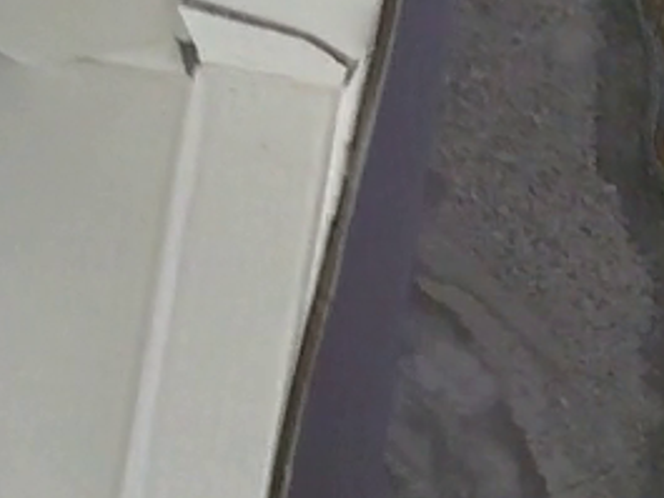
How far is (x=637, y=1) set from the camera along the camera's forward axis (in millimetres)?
257

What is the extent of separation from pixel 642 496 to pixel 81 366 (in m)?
0.153

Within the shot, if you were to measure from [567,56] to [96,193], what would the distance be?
0.127 meters

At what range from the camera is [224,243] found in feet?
0.809

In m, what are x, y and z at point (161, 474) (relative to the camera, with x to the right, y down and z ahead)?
(-0.043, 0.056, 0.249)

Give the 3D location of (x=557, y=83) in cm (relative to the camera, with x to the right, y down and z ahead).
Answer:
(5.9, -4.4, 25.6)

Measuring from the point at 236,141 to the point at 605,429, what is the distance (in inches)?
4.91

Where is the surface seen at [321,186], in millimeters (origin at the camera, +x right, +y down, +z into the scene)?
(-3, -16, 249)

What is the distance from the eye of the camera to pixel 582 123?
0.258 metres

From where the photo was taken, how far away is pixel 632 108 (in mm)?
259

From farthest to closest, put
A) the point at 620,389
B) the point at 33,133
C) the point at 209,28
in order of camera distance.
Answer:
the point at 620,389
the point at 33,133
the point at 209,28

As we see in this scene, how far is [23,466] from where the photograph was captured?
0.245 meters

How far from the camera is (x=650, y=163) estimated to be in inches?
10.28

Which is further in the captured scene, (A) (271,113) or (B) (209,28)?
(A) (271,113)

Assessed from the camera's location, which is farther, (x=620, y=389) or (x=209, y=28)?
(x=620, y=389)

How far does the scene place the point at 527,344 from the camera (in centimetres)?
26.0

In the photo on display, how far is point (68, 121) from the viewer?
0.785 ft

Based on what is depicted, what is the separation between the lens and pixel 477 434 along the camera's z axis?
26.0cm

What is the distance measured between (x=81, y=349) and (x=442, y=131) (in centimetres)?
10.6

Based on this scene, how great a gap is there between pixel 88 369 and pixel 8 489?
35 millimetres

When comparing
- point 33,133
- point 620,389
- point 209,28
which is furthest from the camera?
point 620,389
